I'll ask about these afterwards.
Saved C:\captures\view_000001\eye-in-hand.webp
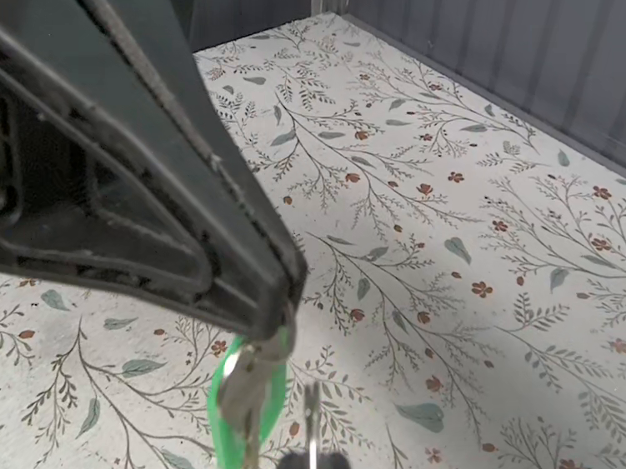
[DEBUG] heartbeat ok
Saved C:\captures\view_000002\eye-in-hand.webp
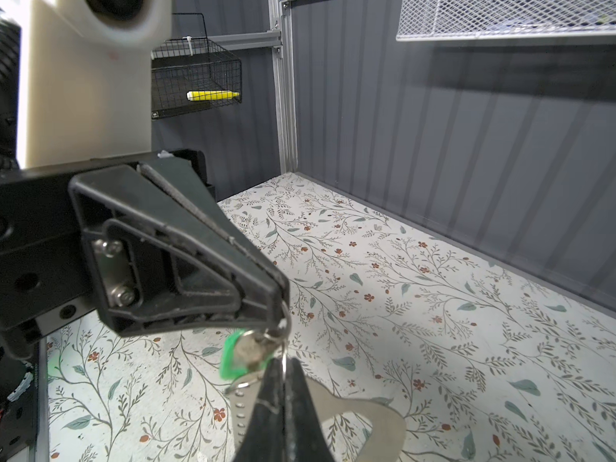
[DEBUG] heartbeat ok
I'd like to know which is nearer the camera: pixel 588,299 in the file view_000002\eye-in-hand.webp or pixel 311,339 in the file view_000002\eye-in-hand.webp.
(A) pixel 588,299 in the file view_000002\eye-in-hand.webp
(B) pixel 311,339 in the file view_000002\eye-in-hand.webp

B

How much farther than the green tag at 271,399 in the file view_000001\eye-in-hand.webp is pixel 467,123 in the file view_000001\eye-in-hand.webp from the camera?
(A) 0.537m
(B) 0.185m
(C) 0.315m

A

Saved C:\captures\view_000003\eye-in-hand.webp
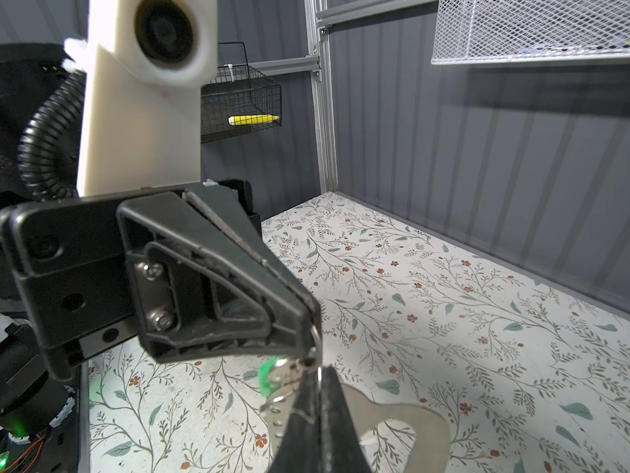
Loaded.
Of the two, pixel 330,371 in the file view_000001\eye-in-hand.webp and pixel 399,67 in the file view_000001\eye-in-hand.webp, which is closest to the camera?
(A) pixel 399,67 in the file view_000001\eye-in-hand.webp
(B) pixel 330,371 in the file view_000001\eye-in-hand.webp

B

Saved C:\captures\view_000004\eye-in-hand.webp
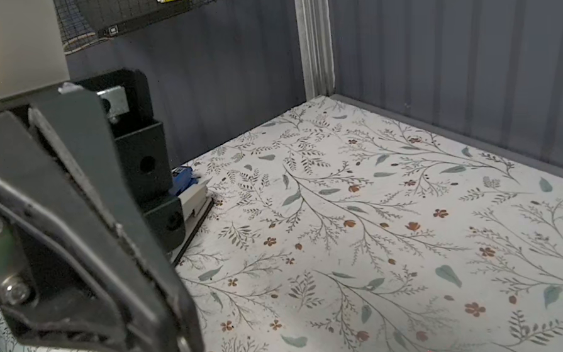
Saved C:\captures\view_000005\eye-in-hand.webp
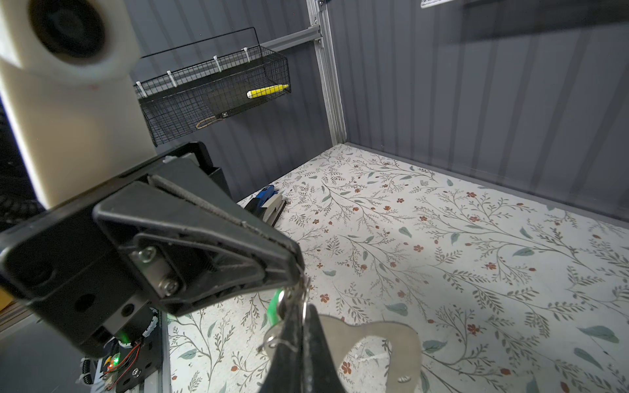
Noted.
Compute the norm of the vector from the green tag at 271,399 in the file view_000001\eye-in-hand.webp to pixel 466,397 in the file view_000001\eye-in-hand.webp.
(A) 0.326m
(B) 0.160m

A

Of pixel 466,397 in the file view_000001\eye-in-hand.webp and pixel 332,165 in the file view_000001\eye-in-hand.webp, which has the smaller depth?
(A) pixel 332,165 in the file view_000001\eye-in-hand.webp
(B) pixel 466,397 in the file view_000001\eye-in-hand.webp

B

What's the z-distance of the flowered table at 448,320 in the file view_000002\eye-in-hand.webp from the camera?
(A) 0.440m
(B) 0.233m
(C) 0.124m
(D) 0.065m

A

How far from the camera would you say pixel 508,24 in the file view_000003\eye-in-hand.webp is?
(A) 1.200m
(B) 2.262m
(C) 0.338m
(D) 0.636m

C

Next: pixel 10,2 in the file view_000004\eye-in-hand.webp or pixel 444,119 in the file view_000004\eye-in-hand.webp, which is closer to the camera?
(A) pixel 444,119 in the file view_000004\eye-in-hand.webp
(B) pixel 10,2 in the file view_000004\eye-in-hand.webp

B

